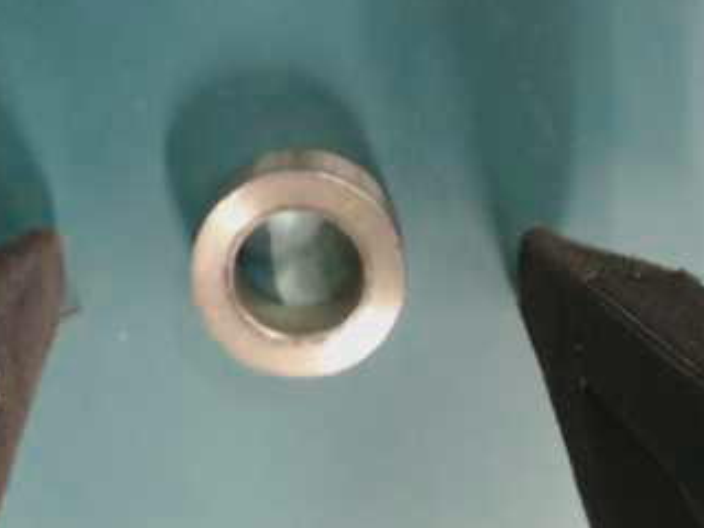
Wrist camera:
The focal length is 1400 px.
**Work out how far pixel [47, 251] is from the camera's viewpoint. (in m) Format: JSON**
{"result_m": 0.160}

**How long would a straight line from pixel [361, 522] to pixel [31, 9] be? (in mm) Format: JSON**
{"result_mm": 73}

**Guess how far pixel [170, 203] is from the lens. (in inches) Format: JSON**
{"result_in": 6.4}

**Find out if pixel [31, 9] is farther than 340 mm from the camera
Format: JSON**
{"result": false}

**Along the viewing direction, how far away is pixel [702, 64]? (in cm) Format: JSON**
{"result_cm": 15.9}

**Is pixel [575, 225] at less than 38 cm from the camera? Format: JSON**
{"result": true}

